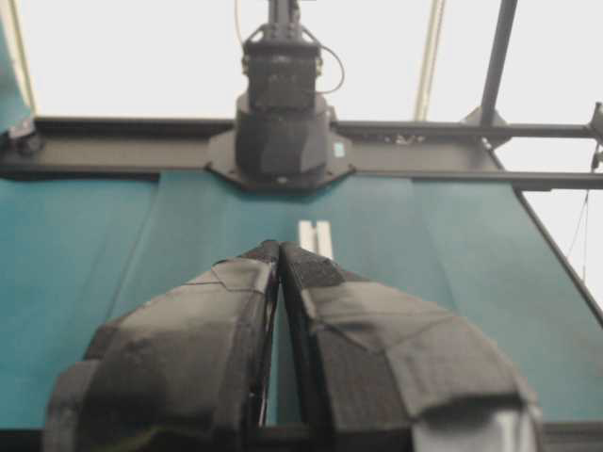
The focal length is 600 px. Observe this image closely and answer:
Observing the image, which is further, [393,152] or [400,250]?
[393,152]

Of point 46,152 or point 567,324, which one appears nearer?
point 567,324

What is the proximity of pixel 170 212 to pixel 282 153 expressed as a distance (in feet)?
0.452

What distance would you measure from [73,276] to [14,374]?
12.3cm

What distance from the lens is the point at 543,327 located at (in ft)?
1.687

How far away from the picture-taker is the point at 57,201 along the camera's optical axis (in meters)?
0.676

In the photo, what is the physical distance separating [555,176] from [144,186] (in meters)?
0.497

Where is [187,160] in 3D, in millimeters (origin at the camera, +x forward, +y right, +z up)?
(736, -126, 76)

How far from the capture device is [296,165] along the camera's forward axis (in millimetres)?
668

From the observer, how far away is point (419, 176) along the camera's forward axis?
730 mm

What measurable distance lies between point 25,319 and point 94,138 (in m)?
0.348

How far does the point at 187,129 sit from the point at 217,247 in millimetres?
278

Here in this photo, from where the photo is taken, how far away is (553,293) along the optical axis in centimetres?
55.6

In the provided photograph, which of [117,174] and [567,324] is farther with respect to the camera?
[117,174]

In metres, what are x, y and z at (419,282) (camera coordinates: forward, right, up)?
(0.538, 0.116, -0.054)

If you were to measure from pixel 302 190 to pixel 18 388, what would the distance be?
348 mm

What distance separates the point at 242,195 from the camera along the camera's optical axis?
668 mm

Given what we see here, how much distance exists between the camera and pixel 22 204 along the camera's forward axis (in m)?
0.669

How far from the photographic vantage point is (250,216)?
631 mm

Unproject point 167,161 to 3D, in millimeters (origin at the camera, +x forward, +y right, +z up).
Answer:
(733, -151, 74)

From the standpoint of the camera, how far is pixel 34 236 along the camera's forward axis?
612mm
